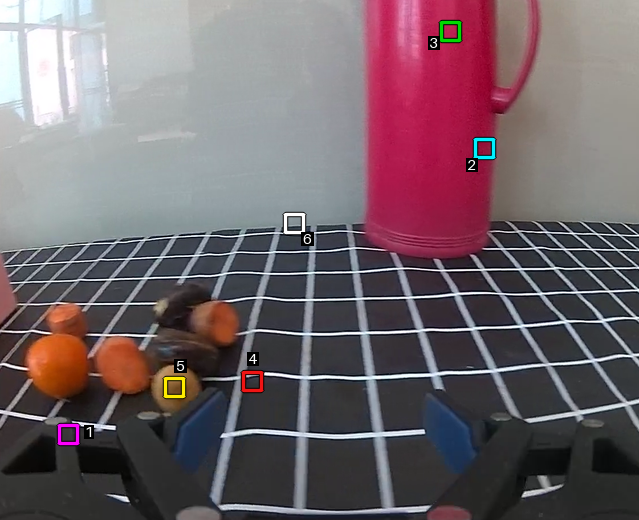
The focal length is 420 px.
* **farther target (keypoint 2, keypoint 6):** Keypoint 6.
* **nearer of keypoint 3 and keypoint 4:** Keypoint 4.
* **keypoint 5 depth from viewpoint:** 20.8 centimeters.
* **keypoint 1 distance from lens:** 7.4 centimeters.
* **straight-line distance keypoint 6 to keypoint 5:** 32.4 centimeters.
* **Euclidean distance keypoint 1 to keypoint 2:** 38.4 centimeters.
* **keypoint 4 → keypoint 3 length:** 31.9 centimeters.
